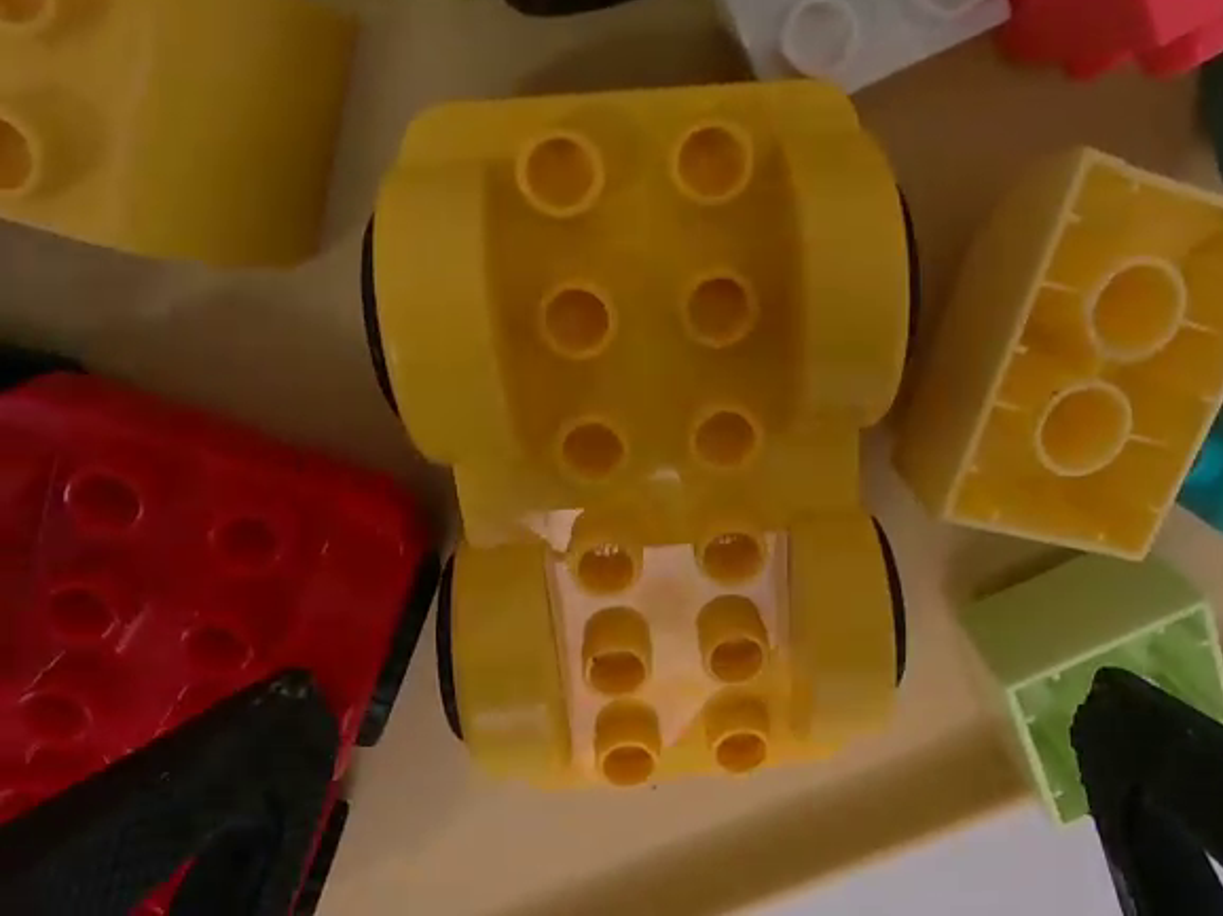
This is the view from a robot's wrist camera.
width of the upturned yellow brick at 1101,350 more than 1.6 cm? Yes
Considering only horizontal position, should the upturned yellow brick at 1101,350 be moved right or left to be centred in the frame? Left
